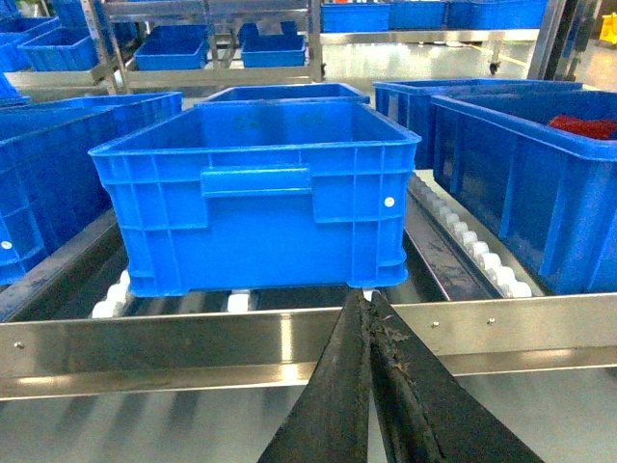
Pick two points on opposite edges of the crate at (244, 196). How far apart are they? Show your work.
Physical size ≈ 29.4 cm
Endpoints: (113, 202), (405, 190)
Size in the image = √((405 − 113)² + (202 − 190)²) = 292 px
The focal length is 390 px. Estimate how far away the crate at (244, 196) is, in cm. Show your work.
Distance from the camera = focal length × physical size ÷ size in the image = 390 × 29.4 ÷ 292 = 39.3 cm
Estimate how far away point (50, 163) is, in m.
0.537
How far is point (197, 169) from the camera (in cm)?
37.0
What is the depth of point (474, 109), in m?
0.584
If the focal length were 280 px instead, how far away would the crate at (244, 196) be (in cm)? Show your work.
Distance from the camera = focal length × physical size ÷ size in the image = 280 × 29.4 ÷ 292 = 28.2 cm
